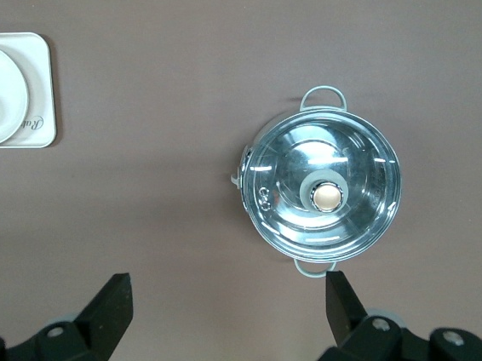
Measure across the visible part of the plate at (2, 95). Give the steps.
Physical size ≈ 17.5 cm
Opposite edges: (2, 51), (2, 141)
Apparent size = 141 - 51 = 90 px
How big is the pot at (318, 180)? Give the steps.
Physical size ≈ 25.3 cm
Opposite edges: (265, 127), (376, 240)
Apparent size = √((376 - 265)² + (240 - 127)²) = 158 px
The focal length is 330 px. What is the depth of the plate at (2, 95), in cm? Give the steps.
Distance from the camera = focal length · physical size / apparent size = 330 · 17.5 / 90 = 64.2 cm
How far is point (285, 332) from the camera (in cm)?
68.4
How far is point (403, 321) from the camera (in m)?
0.667
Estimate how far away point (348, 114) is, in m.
0.496
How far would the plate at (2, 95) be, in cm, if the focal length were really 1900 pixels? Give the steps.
Distance from the camera = focal length · physical size / apparent size = 1900 · 17.5 / 90 = 369.4 cm
